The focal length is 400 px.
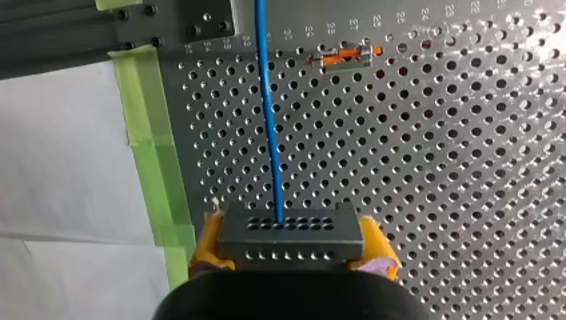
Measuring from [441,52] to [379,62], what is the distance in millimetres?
52

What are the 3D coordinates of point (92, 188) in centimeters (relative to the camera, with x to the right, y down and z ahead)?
(-22.2, 2.0, 46.7)

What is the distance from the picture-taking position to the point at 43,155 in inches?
18.48

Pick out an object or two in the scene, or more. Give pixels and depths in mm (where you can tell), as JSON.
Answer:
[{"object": "blue cable", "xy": [267, 112]}, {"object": "connector", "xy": [291, 231]}, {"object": "perforated table", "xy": [469, 166], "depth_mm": 372}]

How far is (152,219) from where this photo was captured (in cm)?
45.9

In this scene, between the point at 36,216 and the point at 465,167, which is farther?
the point at 36,216

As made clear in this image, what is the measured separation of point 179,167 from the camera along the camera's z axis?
433 mm

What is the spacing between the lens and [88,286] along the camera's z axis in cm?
51.4

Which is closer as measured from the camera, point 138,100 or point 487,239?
point 487,239

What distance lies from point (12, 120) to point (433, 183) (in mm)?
466

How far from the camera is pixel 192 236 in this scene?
454 mm

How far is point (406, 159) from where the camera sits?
38.5 cm

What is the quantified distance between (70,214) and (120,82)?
0.599 ft

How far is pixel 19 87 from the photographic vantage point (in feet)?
1.469

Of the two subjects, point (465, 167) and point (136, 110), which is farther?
point (136, 110)

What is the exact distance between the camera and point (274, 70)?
0.383 metres

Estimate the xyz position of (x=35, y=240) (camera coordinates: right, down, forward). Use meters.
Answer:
(-0.312, 0.087, 0.505)

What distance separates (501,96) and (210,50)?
0.268 m
